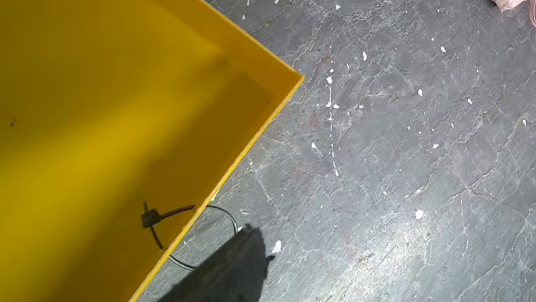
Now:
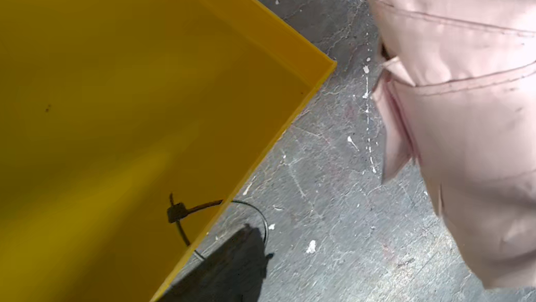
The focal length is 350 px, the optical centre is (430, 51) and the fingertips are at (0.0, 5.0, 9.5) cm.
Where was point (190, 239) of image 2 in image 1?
[164, 243]
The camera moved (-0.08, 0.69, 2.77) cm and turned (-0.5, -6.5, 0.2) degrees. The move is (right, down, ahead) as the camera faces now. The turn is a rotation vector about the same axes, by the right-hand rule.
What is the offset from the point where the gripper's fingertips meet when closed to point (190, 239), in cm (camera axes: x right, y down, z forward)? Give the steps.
Match in image 1: (164, 243)
Lens distortion: small
Without the rotation = (164, 243) rotated by (0.5, 6.5, -0.2) degrees = (223, 226)
Disparity in x = 223 - 190 = 33 px
Pixels from centre = 223 - 430 = -207 px
Depth = (focal length * move right - pixels from centre * move ahead) / disparity = (350 * (-0.08) - (-207) * 2.77) / 33 = (-28 - (-573.39)) / 33 = 545.39 / 33 = 16.5 cm
Right of the camera ~ -11.3 cm
Down from the camera ~ 8.3 cm
Offset = (right, down, depth) - fingertips = (-11.3, 8.3, 16.5) - (0.0, 5.0, 9.5) = (-11.3, 3.3, 7.0) cm
Would the fingertips close on that exact spot? no
